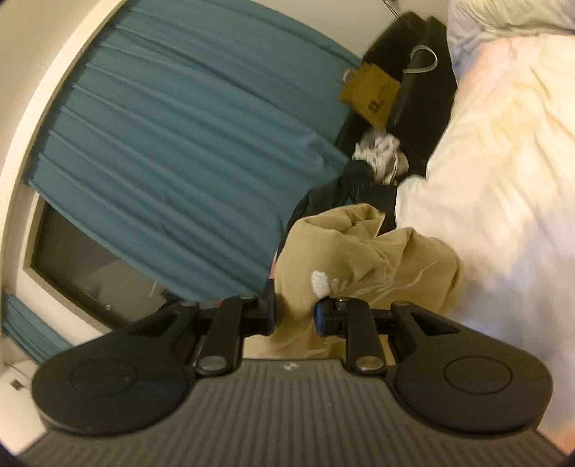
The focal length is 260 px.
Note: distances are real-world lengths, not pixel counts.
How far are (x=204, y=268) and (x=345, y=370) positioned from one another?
1.45 meters

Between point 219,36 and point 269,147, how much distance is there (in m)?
0.83

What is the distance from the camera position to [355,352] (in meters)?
0.06

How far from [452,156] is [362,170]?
0.69 metres

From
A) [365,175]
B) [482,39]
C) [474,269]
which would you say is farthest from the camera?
[365,175]

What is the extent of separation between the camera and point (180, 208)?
1394 mm

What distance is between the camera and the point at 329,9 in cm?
120.7

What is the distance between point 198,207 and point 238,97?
26.17 inches

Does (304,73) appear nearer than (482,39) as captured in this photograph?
No

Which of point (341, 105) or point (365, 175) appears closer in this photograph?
point (365, 175)

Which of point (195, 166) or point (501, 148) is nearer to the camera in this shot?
point (501, 148)

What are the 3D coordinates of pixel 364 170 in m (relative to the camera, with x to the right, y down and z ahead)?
(0.306, -0.212, 1.082)

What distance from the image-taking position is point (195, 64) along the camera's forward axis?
53.51 inches

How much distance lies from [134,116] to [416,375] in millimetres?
1703

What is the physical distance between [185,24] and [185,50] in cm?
23.3

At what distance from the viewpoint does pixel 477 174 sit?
340mm

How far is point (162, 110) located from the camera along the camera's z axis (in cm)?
133.7

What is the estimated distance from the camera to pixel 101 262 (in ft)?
5.01

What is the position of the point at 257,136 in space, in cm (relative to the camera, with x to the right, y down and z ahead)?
(-19.1, -46.8, 143.0)

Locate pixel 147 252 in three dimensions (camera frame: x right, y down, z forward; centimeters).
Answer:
(-81.1, 17.9, 133.9)

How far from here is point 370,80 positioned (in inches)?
48.31

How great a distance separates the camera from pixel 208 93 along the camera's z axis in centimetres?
137.4

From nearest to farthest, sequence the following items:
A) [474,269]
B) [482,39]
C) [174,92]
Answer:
[474,269] < [482,39] < [174,92]
